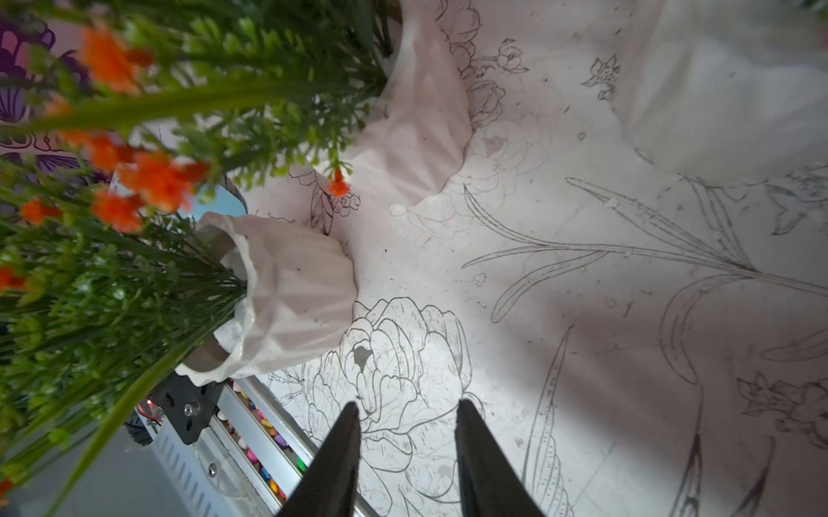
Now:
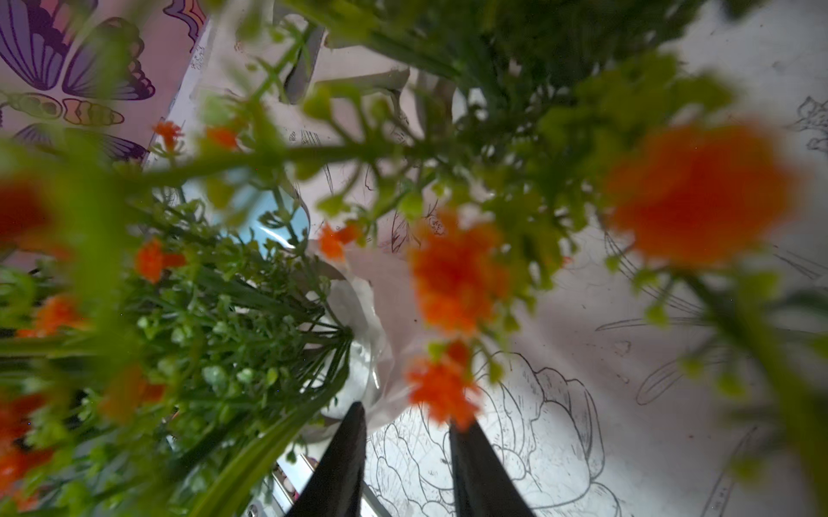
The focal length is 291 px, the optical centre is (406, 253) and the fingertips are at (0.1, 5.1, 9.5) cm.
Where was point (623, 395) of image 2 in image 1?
[482, 317]
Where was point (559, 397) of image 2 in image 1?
[438, 327]
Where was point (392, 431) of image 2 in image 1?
[319, 379]
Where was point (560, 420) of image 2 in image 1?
[440, 346]
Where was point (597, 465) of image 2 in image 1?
[467, 378]
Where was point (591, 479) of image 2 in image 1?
[463, 390]
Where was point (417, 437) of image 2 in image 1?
[337, 381]
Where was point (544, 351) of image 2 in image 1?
[426, 292]
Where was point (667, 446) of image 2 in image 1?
[513, 352]
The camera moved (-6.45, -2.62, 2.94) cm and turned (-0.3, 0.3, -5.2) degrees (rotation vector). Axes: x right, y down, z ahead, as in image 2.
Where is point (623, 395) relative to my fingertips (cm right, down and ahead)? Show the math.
Match in image 1: (482, 317)
Lens distortion: small
Without the rotation = (482, 317) rotated by (0.3, -0.3, 5.2) degrees = (474, 322)
Parallax in x = 474 − 623 = -149 px
Pixels from centre = 474 − 406 = 68 px
Depth = (focal length × move right − pixels from centre × move ahead) ÷ parallax = (291 × (-6.45) − 68 × 2.94) ÷ (-149) = (-1876.95 − 199.92) ÷ (-149) = -2076.87 ÷ (-149) = 13.9 cm
Right of the camera ≈ 10.4 cm
Down from the camera ≈ 6.4 cm
From the fingertips = (right, down, depth) − fingertips = (10.4, 6.4, 13.9) − (0.1, 5.1, 9.5) = (10.3, 1.3, 4.4) cm
Would closing now pinch that exact spot? no
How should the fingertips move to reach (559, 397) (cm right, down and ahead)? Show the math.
Match in image 1: (438, 327)
Lens distortion: small
Without the rotation = (438, 327) rotated by (0.3, -0.3, 5.2) degrees = (430, 328)
Parallax in x = 430 − 559 = -129 px
Pixels from centre = 430 − 406 = 24 px
Depth = (focal length × move right − pixels from centre × move ahead) ÷ parallax = (291 × (-6.45) − 24 × 2.94) ÷ (-129) = (-1876.95 − 70.56) ÷ (-129) = -1947.51 ÷ (-129) = 15.1 cm
Right of the camera ≈ 7.9 cm
Down from the camera ≈ 7.0 cm
From the fingertips = (right, down, depth) − fingertips = (7.9, 7.0, 15.1) − (0.1, 5.1, 9.5) = (7.8, 1.9, 5.6) cm
Would closing now pinch that exact spot? no
